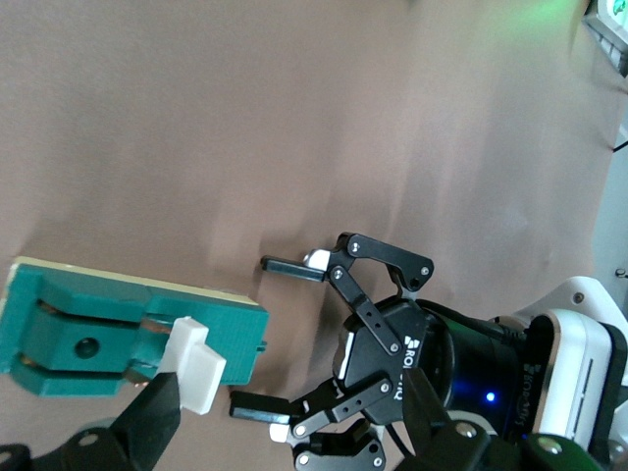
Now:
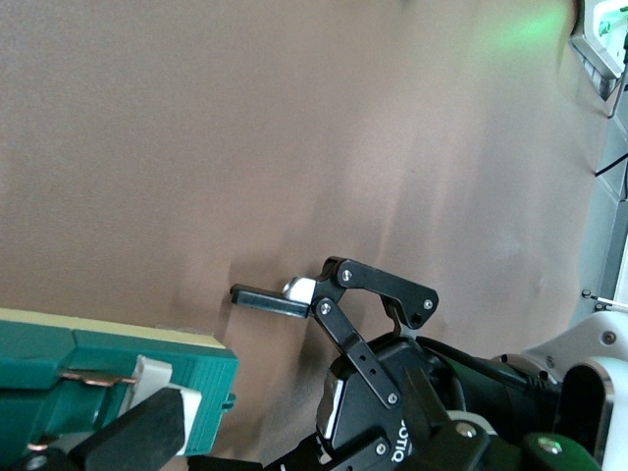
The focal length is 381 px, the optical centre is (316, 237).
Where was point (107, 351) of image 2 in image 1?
[173, 301]
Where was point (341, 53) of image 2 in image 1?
[352, 55]
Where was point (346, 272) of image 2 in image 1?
[355, 244]
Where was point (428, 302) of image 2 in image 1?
[425, 269]
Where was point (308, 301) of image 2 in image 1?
[324, 268]
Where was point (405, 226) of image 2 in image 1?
[413, 205]
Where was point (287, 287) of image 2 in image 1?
[306, 257]
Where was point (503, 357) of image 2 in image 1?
[496, 319]
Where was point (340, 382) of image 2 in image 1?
[350, 334]
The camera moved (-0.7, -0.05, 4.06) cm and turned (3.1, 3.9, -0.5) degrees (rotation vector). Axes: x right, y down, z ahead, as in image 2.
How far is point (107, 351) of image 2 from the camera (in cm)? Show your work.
Match in image 1: (173, 301)
Lens distortion: small
Corrected for the turn = (173, 301) rotated by (-3.1, -3.9, 0.5) degrees = (140, 323)
Disparity in x = 140 − 107 = 33 px
Pixels from centre = 140 − 316 = -176 px
Depth = (focal length × move right − pixels from centre × move ahead) ÷ disparity = (381 × (-0.7) − (-176) × 4.06) ÷ 33 = (-266.7 − (-714.56)) ÷ 33 = 447.86 ÷ 33 = 13.6 cm
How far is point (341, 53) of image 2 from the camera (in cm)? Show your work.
Match in image 1: (352, 55)
Lens distortion: small
Corrected for the turn = (352, 55) rotated by (-3.1, -3.9, 0.5) degrees = (327, 81)
Disparity in y = 81 − 53 = 28 px
Pixels from centre = 81 − 237 = -156 px
Depth = (focal length × move down − pixels from centre × move ahead) ÷ disparity = (381 × (-0.05) − (-156) × 4.06) ÷ 28 = (-19.05 − (-633.36)) ÷ 28 = 614.31 ÷ 28 = 21.9 cm
